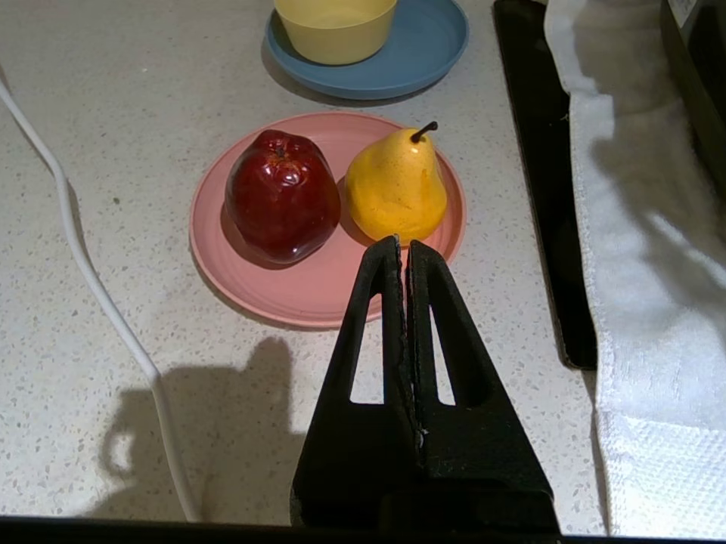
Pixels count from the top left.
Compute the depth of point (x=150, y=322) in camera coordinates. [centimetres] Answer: about 34.2 centimetres
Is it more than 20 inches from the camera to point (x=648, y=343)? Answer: nope
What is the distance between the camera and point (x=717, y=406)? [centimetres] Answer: about 30.8 centimetres
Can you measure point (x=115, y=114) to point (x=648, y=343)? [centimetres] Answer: about 48.5 centimetres
